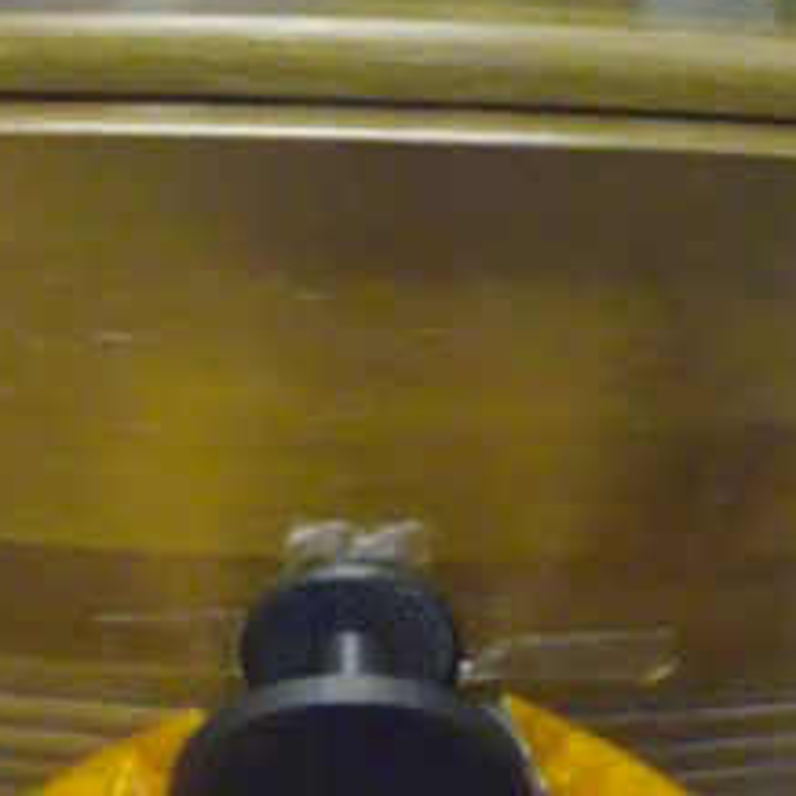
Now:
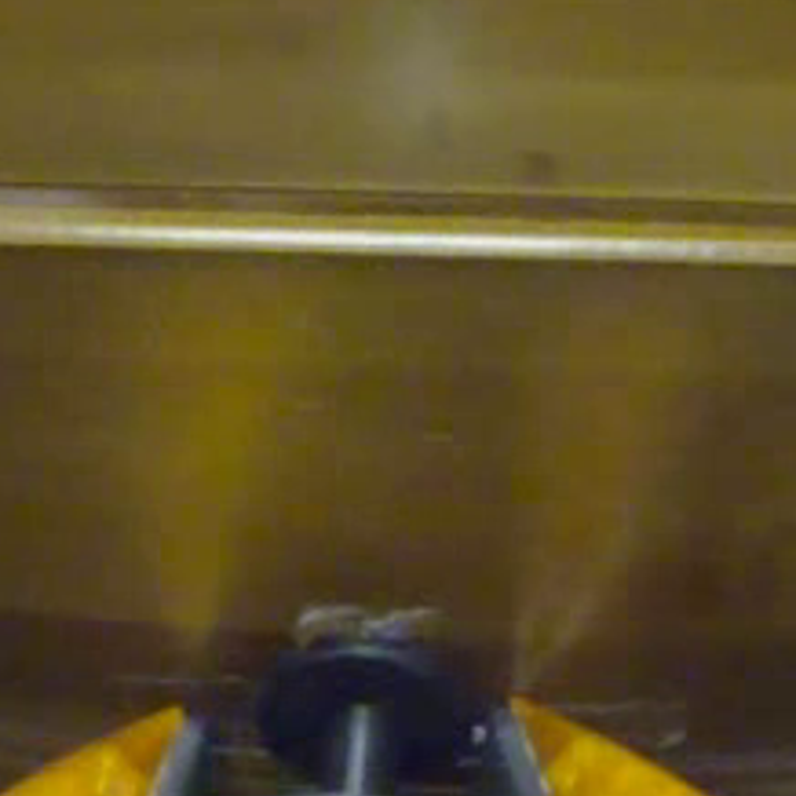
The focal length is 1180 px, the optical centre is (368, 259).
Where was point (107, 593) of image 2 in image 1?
moved
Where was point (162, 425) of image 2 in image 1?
moved
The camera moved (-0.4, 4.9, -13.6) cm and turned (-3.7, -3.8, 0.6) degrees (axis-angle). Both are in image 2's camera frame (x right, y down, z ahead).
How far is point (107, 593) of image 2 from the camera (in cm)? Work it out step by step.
In image 1: it moved, so can't triangulate
Depth ≈ 14.2 cm
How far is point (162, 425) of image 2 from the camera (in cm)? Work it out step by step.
In image 1: it moved, so can't triangulate
Depth ≈ 13.2 cm
